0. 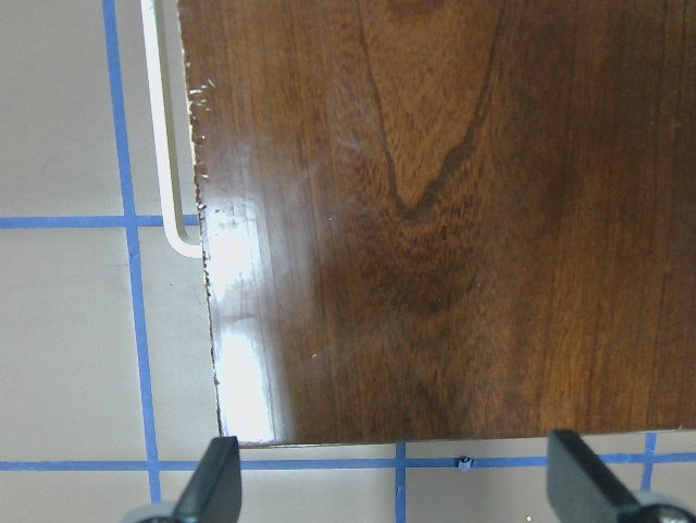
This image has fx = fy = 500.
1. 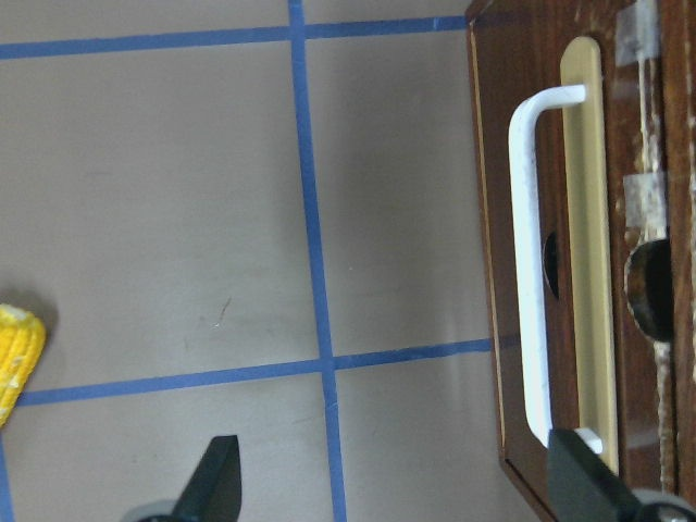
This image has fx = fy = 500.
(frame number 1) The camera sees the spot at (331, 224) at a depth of 37 cm.
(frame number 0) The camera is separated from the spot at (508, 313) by 24 cm.
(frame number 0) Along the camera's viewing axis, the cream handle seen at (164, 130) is 28 cm out.
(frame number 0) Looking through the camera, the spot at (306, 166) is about 23 cm away.
